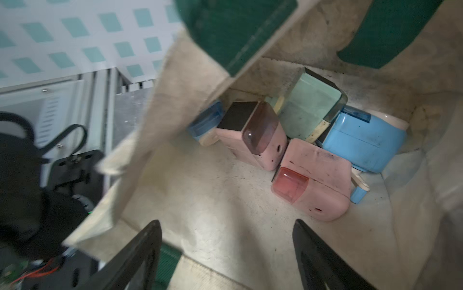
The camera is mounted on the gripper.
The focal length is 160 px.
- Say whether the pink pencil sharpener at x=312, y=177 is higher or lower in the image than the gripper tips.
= higher
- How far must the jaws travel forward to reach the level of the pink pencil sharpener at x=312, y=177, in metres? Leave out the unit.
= 0.083
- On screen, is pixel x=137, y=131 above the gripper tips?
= yes
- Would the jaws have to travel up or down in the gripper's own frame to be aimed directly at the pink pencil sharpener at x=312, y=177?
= down
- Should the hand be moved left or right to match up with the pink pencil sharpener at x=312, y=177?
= right
